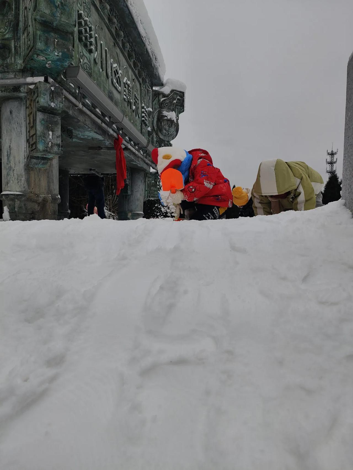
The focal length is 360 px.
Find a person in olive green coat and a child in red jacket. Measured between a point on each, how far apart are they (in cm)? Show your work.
Person in olive green coat: pixel (286, 187), depth ≈ 279.8 cm
Child in red jacket: pixel (197, 183), depth ≈ 273.0 cm
Offset across the image ≈ 70.6 cm
Depth offset = 279.8 − 273.0 = 6.8 cm
Total distance = √(offset across the image² + depth offset²) = √(70.6² + 6.8²) = 70.9 cm
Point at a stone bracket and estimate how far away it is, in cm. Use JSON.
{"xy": [44, 124], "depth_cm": 354.6}
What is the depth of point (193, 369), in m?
1.24
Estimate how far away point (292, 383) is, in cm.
118.7
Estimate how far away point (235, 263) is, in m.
1.59
